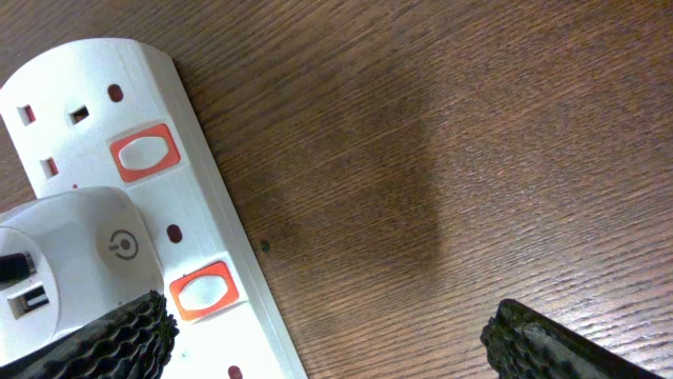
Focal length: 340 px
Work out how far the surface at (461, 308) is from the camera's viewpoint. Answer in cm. 12.9
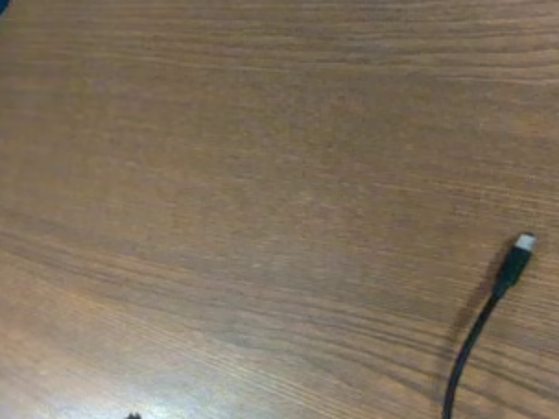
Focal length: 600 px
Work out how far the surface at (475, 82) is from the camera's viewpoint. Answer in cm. 31.1
